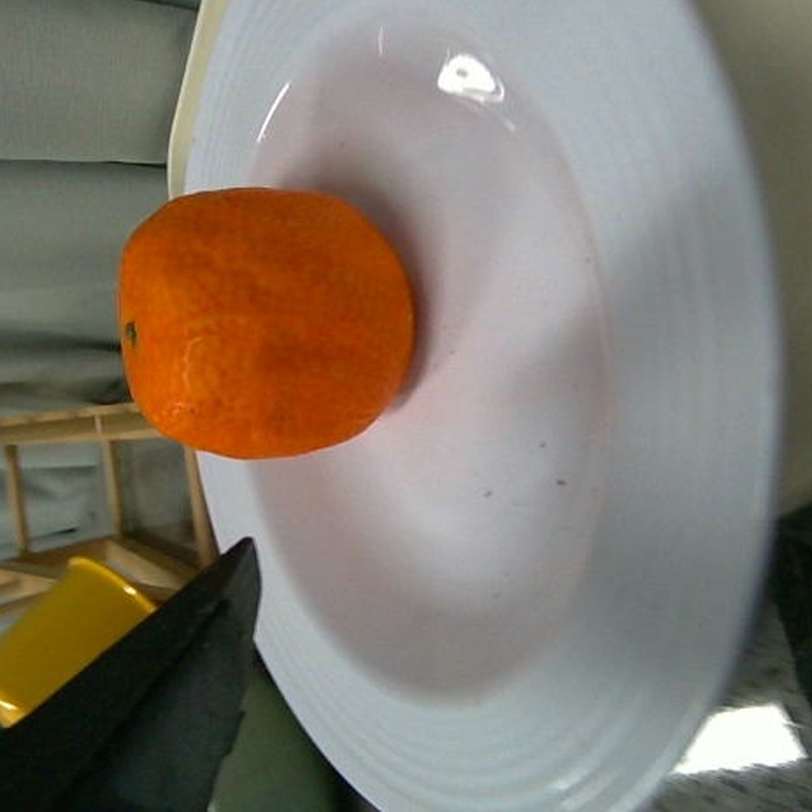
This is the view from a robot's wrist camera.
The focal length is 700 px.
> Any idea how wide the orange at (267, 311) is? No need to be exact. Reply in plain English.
About 7 centimeters across.
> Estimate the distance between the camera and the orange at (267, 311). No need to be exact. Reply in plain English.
Close to 15 centimeters.
